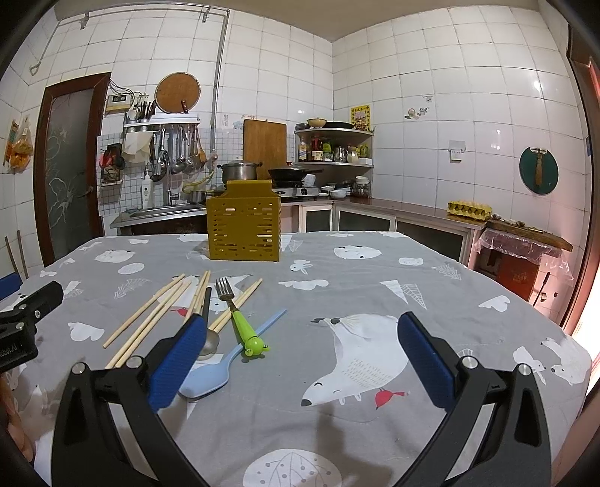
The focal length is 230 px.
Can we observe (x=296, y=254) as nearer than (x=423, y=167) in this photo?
Yes

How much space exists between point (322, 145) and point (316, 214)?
813 millimetres

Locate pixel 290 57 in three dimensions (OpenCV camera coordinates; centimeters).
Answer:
(-10.7, -192.4, 177.3)

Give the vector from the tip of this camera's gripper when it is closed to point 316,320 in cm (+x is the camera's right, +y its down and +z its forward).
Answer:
(1.8, 5.3, 13.7)

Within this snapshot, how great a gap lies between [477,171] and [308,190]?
52.00 inches

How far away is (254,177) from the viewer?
4.965ft

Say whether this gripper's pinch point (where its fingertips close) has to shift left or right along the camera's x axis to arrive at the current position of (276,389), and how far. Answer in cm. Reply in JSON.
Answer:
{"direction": "left", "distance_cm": 2.2}

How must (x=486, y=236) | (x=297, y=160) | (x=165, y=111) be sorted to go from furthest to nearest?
(x=297, y=160) → (x=165, y=111) → (x=486, y=236)

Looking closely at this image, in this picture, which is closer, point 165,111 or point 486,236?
point 486,236

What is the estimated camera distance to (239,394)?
15.8 centimetres

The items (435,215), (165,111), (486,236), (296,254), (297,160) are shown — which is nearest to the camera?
(296,254)

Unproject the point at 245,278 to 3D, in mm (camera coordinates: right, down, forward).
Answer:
(-93, 55, 382)

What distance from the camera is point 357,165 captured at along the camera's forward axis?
77.89 inches

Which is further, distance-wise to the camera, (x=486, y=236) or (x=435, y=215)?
(x=435, y=215)

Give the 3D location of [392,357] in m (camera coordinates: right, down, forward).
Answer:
(0.092, 0.113, 0.200)

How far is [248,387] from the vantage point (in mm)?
168

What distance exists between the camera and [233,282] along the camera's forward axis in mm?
367

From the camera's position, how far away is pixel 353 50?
1820mm

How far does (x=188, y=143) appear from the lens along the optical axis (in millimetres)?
1466

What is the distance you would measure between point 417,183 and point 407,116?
614mm

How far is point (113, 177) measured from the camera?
1080mm

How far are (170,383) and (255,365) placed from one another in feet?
0.479

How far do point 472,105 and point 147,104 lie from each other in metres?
2.396

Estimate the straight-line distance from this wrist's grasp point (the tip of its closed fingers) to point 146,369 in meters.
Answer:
0.090

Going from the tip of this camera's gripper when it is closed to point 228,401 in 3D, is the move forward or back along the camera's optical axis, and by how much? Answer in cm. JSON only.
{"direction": "forward", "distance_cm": 2.0}

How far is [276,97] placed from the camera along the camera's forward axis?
183.2cm

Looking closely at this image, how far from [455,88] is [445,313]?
1935 millimetres
